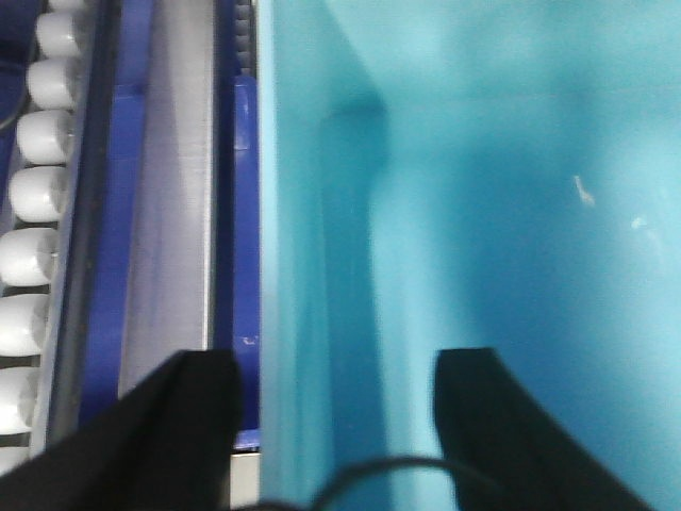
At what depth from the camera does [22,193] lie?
0.888 ft

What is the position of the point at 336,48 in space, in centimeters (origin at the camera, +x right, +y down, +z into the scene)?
(0.4, -6.9, 19.9)

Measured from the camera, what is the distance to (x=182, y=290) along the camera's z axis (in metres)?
0.219

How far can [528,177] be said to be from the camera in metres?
0.223

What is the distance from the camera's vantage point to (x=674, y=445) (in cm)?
19.1

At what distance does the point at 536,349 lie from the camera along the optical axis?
20.4 centimetres

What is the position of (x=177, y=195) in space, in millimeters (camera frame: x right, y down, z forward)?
(-66, -16, 233)

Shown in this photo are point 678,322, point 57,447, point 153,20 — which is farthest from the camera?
point 153,20

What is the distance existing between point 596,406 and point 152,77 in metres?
0.237

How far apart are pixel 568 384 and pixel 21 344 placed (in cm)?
23.8

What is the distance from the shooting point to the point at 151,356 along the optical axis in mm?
212

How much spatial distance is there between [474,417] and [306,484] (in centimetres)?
8.6

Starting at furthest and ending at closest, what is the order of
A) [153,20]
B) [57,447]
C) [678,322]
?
1. [153,20]
2. [678,322]
3. [57,447]

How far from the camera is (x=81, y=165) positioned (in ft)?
0.944

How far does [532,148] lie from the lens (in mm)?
226

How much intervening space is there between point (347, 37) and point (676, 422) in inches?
7.30

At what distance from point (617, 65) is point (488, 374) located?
0.167m

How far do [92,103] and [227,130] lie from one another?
9.9 cm

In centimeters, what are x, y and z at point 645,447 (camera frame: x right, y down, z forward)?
(12.0, 8.1, 19.9)

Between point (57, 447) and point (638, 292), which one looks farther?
point (638, 292)

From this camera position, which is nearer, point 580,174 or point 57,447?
point 57,447

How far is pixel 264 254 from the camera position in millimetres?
134
